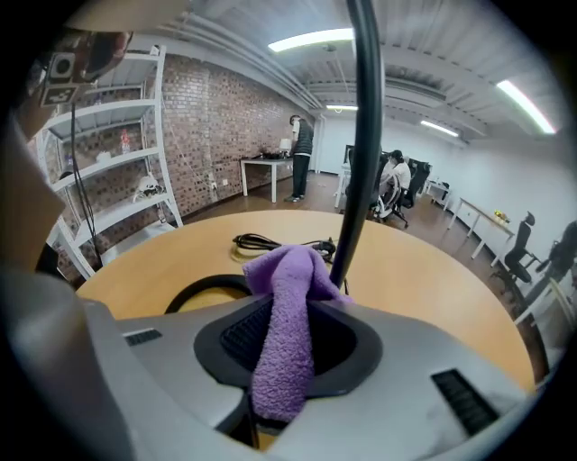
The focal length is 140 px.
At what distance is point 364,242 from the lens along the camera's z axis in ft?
0.954

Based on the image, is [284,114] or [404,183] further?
[284,114]

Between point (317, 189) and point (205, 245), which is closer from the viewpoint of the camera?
point (205, 245)

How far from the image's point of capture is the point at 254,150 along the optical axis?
2563mm

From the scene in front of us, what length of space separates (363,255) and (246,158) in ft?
8.726

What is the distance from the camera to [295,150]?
2.150 metres

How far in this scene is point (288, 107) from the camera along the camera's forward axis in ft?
9.714

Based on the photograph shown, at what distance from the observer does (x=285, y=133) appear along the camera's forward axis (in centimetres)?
323.7

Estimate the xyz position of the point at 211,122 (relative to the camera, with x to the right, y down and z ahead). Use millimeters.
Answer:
(-1164, -1548, 1565)

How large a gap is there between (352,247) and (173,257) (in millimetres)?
300

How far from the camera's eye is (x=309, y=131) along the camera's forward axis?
2054mm

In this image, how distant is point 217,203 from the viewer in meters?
2.176

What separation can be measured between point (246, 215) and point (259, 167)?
2913mm

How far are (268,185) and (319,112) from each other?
3.301 metres

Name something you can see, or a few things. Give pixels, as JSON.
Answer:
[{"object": "purple cloth", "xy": [287, 334]}, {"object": "coiled cable", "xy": [270, 243]}, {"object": "lamp", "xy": [361, 153]}, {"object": "black ring", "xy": [193, 290]}, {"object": "table", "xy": [424, 269]}]

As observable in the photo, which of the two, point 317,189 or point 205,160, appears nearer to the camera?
point 205,160

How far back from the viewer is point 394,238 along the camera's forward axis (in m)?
0.311

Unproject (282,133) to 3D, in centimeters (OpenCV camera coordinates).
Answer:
(-18.0, -240.1, 314.8)
